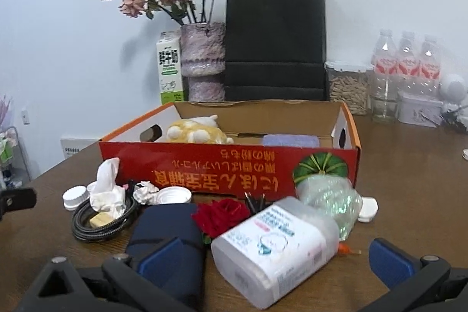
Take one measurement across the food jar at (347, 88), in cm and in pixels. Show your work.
Real span ≈ 9.7 cm
Opposite edges: (329, 87), (369, 90)
Apparent span = √((369 - 329)² + (90 - 87)²) = 40 px
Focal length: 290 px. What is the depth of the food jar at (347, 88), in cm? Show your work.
Distance = focal length × real span / apparent span = 290 × 9.7 / 40 = 70.3 cm
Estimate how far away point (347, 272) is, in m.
0.228
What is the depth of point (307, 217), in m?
0.227
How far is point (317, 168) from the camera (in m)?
0.297
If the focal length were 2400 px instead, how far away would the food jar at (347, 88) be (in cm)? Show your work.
Distance = focal length × real span / apparent span = 2400 × 9.7 / 40 = 582.0 cm
